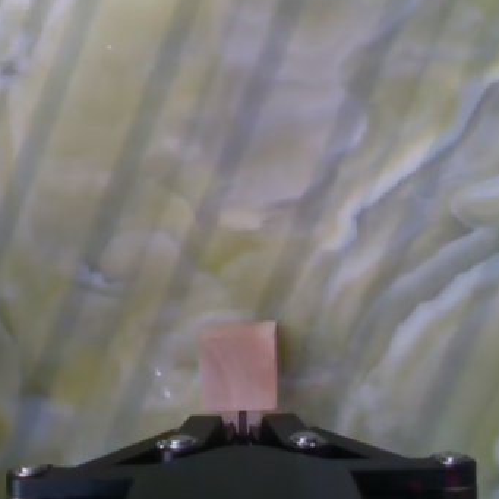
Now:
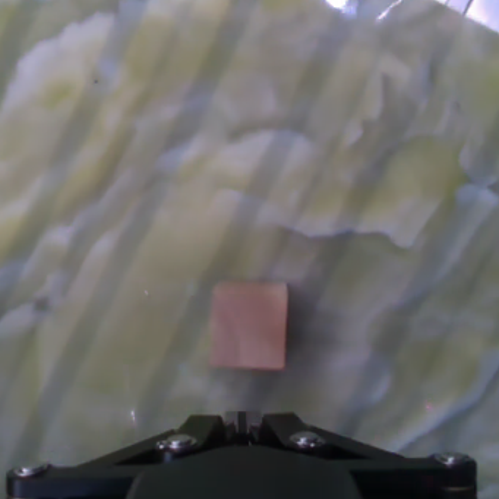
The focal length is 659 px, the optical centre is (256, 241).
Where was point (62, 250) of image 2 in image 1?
[24, 13]
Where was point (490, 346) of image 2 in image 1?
[470, 77]
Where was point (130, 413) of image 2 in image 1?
[104, 178]
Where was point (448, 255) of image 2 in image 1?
out of view
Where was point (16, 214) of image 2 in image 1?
out of view
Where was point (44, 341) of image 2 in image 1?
[13, 109]
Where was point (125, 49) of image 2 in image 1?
out of view
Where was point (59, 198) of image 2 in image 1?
out of view
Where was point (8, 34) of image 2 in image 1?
out of view
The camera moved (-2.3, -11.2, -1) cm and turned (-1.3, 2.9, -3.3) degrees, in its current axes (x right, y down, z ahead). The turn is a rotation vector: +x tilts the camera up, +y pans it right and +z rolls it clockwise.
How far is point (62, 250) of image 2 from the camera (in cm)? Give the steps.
Match in image 1: (24, 13)
Lens distortion: small
With the camera's turn undone = (24, 13) rotated by (1.3, -2.9, 3.3) degrees = (-2, -23)
Shift in y = -23 − 250 = -273 px
Pixels from centre = -23 − 241 = -264 px
Depth = (focal length × move down − pixels from centre × move ahead) / shift = (659 × (-11.2) − (-264) × (-1)) / (-273) = (-7380.8 − 264) / (-273) = -7644.8 / (-273) = 28.0 cm
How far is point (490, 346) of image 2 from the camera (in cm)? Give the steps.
Match in image 1: (470, 77)
Lens distortion: small
With the camera's turn undone = (470, 77) rotated by (1.3, -2.9, 3.3) degrees = (444, 75)
Shift in y = 75 − 346 = -271 px
Pixels from centre = 75 − 241 = -166 px
Depth = (focal length × move down − pixels from centre × move ahead) / shift = (659 × (-11.2) − (-166) × (-1)) / (-271) = (-7380.8 − 166) / (-271) = -7546.8 / (-271) = 27.8 cm
